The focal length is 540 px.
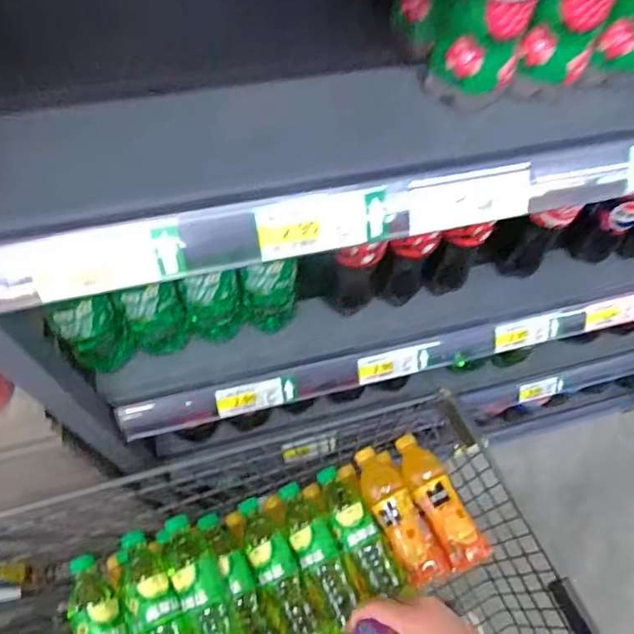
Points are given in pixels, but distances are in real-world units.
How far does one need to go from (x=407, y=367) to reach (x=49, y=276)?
1.382ft

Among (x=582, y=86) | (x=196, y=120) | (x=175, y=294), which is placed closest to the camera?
(x=582, y=86)

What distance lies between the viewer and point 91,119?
454 mm

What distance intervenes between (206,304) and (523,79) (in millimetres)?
348

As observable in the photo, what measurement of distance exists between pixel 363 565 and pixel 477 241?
1.574 feet

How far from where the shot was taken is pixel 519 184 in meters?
0.41

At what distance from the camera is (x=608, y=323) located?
69.7cm

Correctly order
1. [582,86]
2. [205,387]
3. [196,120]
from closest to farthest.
[582,86], [196,120], [205,387]

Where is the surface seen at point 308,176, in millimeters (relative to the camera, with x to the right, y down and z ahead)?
(-8, -137, 529)

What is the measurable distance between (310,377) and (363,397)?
0.12 meters

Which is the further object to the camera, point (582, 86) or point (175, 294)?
point (175, 294)

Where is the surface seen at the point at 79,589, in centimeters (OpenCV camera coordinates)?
(-31.7, 36.4, 71.3)

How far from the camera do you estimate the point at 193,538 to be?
729 mm

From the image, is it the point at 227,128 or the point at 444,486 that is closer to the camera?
the point at 227,128

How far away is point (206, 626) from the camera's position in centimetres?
68.0

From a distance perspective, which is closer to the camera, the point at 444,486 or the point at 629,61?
the point at 629,61

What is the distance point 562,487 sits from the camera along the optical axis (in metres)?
1.39

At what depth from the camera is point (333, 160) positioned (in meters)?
0.53

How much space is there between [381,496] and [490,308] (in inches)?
12.40

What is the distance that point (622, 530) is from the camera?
1.33 meters

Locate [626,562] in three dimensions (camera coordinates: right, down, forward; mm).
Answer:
(782, 619, 1313)

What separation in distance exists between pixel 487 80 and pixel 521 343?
0.38 m

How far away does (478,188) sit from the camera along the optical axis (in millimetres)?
398
